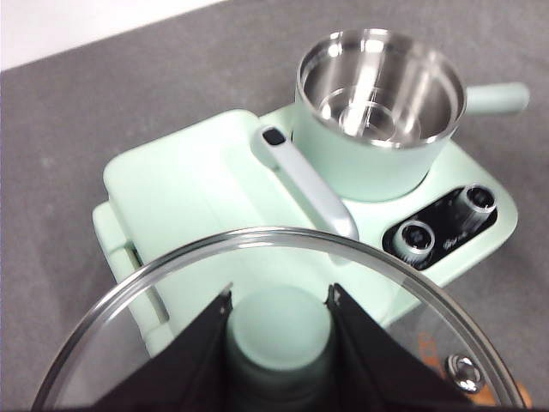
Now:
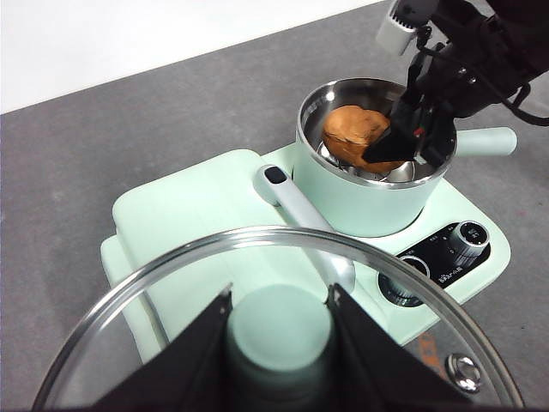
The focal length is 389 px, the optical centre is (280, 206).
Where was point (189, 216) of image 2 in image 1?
[183, 182]
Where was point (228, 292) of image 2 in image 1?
on the gripper
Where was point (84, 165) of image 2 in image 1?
[73, 129]
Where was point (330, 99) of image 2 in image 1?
[332, 55]
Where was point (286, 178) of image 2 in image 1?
[285, 139]
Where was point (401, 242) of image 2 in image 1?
[407, 207]
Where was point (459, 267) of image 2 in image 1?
[464, 232]
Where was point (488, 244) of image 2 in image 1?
[495, 209]
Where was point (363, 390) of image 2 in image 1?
on the gripper
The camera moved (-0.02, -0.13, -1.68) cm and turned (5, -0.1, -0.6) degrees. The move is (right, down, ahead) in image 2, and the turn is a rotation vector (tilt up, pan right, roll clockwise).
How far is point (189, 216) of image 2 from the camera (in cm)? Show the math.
In image 1: (183, 182)
Lens distortion: small
Corrected for the turn = (183, 182) rotated by (-5, 0.1, 0.6) degrees = (184, 215)
Parallax in x = 184 - 189 = -5 px, too small to triangulate
Depth by eye ≈ 37.7 cm
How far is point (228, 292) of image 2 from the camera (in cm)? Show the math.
In image 1: it moves with the camera, so can't triangulate
Depth by eye ≈ 11.7 cm
